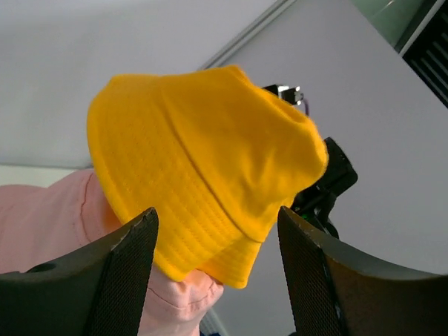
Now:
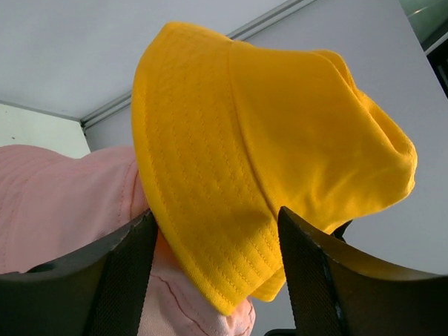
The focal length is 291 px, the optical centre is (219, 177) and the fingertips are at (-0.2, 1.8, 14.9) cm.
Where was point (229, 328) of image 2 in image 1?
[181, 292]
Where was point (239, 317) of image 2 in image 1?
[194, 286]
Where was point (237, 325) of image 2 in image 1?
[192, 293]
